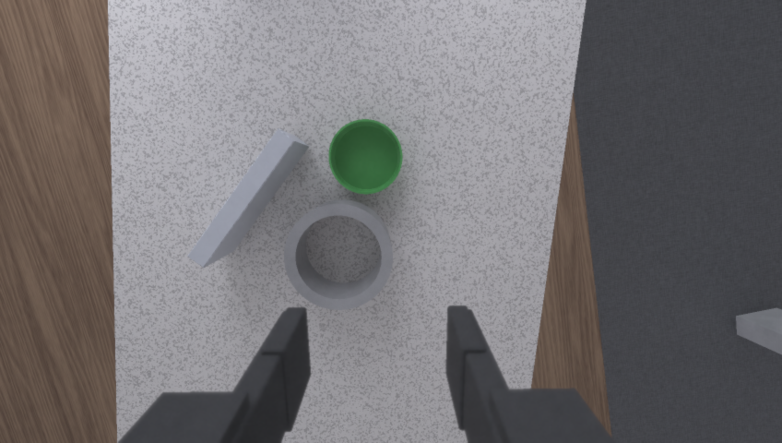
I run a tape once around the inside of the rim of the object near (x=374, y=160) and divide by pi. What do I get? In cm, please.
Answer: around 6.3 cm
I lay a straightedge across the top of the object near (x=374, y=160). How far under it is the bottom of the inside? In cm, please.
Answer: around 2.1 cm
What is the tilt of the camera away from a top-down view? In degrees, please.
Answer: around 8°
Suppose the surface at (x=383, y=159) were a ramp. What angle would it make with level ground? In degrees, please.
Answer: around 0°
